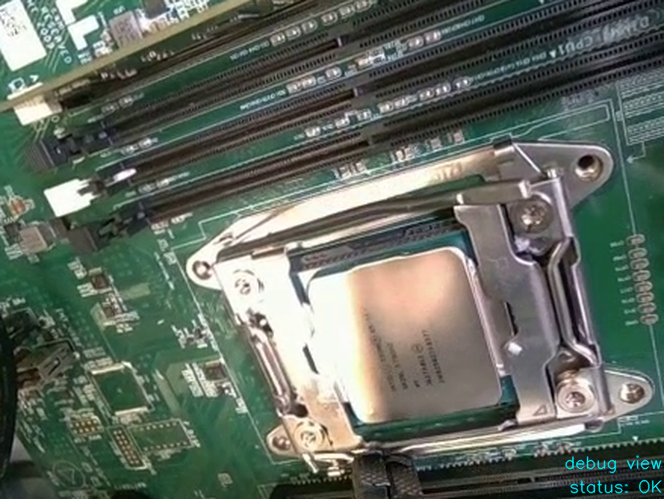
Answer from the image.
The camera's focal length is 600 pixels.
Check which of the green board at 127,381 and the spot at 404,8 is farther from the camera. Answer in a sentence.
That would be the green board at 127,381.
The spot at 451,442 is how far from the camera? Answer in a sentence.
The depth is 15 cm.
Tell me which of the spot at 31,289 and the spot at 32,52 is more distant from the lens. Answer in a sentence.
The spot at 31,289 is farther.
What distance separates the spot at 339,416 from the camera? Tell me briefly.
About 15 cm from the camera.
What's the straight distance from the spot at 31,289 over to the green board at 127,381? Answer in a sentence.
I'd say 4 cm.
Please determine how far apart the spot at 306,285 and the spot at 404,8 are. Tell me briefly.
Around 6 cm.
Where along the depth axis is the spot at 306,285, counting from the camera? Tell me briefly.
Roughly 14 cm from the viewpoint.
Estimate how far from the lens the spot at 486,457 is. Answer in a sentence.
I'd say 15 cm.
